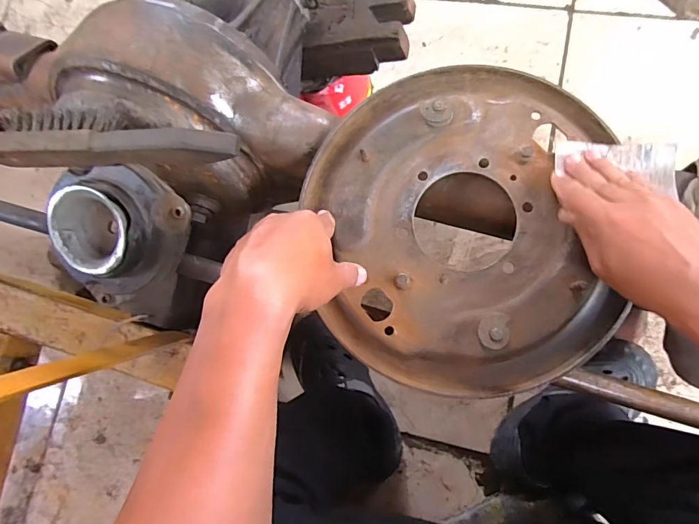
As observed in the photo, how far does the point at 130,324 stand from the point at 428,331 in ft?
1.56

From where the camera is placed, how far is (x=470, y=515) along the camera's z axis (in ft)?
2.02

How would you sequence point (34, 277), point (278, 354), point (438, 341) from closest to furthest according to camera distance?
point (278, 354) → point (438, 341) → point (34, 277)

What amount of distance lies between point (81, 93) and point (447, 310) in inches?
14.87

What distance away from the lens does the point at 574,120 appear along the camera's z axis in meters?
0.37

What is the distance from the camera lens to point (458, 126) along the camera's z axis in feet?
1.26

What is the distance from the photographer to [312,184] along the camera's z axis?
41.2 cm

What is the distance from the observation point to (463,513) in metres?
0.64

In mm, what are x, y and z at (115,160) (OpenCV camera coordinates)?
(-198, -87, 378)

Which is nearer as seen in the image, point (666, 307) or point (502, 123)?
point (666, 307)

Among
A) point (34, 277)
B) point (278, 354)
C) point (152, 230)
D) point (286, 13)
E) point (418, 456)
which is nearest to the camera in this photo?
point (278, 354)

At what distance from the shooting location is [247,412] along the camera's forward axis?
0.24m

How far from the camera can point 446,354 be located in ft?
1.16

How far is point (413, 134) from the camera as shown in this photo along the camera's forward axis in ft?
1.27

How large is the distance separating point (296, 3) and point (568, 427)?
0.63m

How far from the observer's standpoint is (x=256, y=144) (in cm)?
42.2

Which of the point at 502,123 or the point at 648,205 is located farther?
the point at 502,123

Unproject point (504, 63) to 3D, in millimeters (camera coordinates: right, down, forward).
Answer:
(282, -359, 739)

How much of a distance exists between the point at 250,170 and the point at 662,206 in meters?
0.37

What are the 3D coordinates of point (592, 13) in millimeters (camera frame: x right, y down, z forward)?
(436, -444, 716)

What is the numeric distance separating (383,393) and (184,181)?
458mm

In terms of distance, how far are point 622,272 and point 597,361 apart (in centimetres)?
37.8

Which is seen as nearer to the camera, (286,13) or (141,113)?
(141,113)
